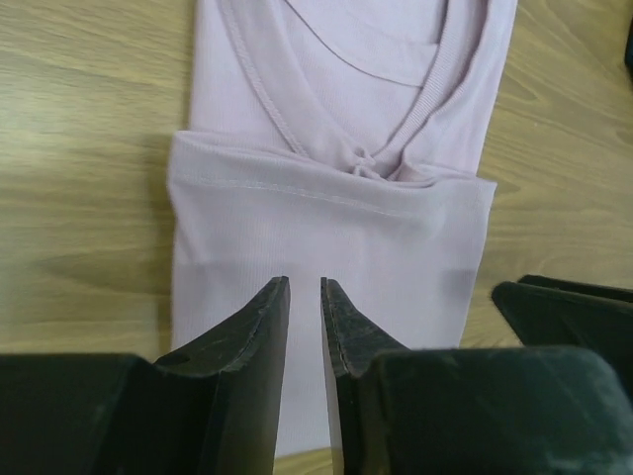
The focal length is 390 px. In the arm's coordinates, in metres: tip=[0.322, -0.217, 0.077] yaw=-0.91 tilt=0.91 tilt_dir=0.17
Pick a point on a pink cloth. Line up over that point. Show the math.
Pink cloth: at (326, 160)
Going straight down, the gripper lands at: (255, 266)
Gap right in the image ≈ 0.043 m
Gap up in the image ≈ 0.052 m
Image right, in the arm's axes = (cos(yaw), sin(yaw)) = (cos(-0.91), sin(-0.91)) = (0.614, -0.790)
Image up, in the arm's axes = (-sin(yaw), cos(yaw)) = (0.790, 0.614)
Move = gap right × image right + gap up × image up = 0.043 × (0.614, -0.790) + 0.052 × (0.790, 0.614) = (0.067, -0.002) m
Goal = tip + move = (0.322, -0.217) + (0.067, -0.002) = (0.389, -0.219) m
Length of the move = √(0.067² + (-0.002)²) = 0.067 m
Lined up before moving (within 0.02 m)? 0.067 ≥ 0.02, so no
